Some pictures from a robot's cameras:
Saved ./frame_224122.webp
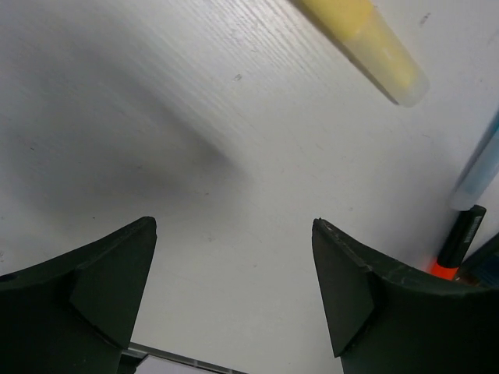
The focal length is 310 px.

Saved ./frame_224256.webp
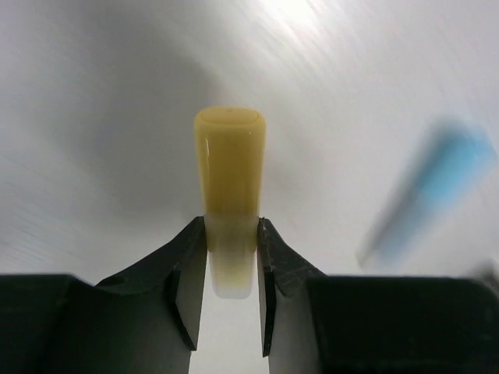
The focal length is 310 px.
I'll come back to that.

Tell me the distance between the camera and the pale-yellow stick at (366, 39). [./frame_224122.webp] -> 17.4 cm
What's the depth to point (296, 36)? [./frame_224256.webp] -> 12.3 cm
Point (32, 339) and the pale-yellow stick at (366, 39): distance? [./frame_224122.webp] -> 19.9 cm
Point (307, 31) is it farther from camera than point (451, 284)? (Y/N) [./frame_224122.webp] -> Y
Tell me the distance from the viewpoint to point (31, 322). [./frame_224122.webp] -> 6.5 cm
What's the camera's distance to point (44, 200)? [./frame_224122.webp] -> 19.1 cm
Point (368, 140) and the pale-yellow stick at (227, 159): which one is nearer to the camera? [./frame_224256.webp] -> The pale-yellow stick at (227, 159)
